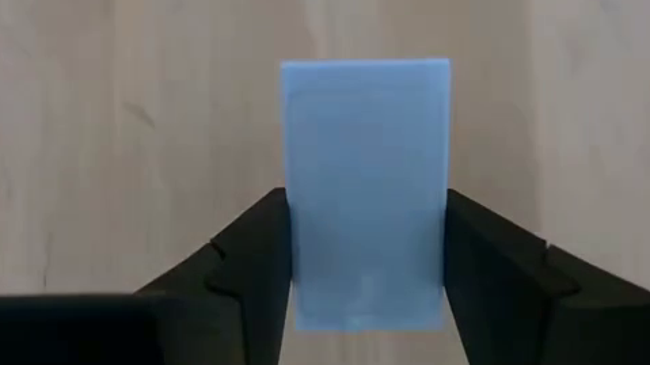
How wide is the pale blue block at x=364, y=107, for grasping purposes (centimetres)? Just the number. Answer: 3.3
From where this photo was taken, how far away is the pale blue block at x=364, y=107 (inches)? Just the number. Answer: 3.6
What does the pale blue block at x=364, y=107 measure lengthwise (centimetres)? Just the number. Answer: 5.8
